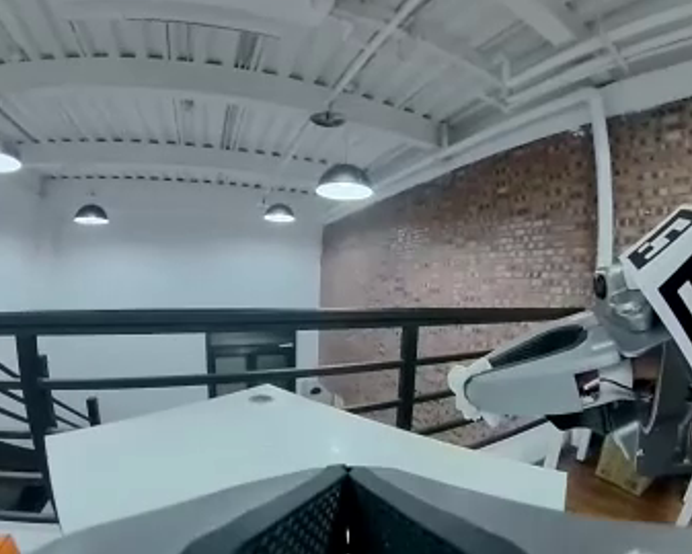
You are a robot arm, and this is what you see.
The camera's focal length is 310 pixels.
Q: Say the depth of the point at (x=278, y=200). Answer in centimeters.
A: 605 cm
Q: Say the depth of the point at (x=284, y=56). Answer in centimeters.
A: 237 cm
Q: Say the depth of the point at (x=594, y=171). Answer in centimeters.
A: 186 cm
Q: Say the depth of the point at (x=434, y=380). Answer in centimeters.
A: 327 cm
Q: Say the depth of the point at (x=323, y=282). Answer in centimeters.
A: 655 cm
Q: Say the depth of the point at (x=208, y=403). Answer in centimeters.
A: 70 cm
